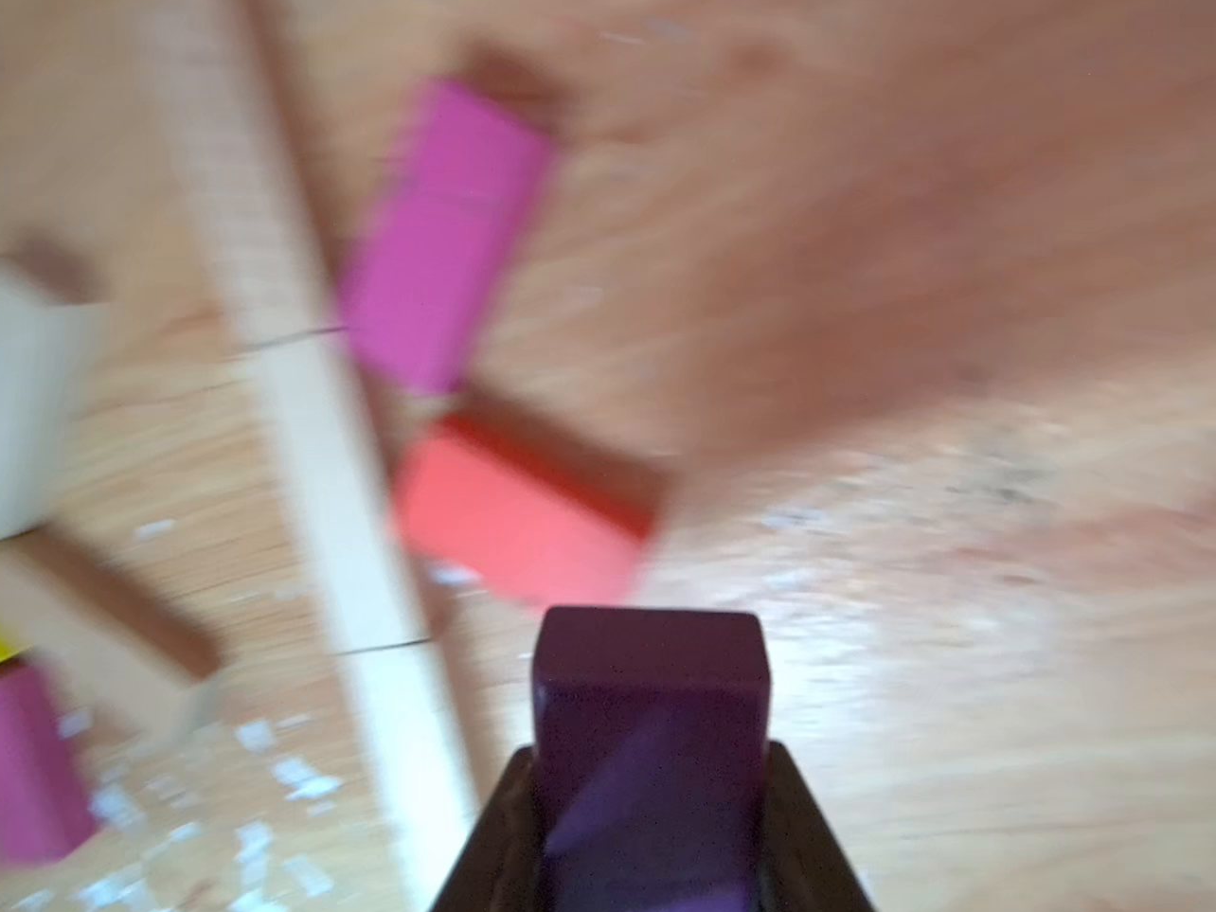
Question: Check this for me: is the red block seen at (547, 539) wider than 0.01 metres?
Answer: Yes.

Question: To place the red block seen at (547, 539) at the magenta block seen at (439, 235), would a person move it down or up in the picture?
Answer: up

Question: Is the magenta block seen at (439, 235) narrow enough relative to a 0.07 metres gripper opening?
Answer: Yes.

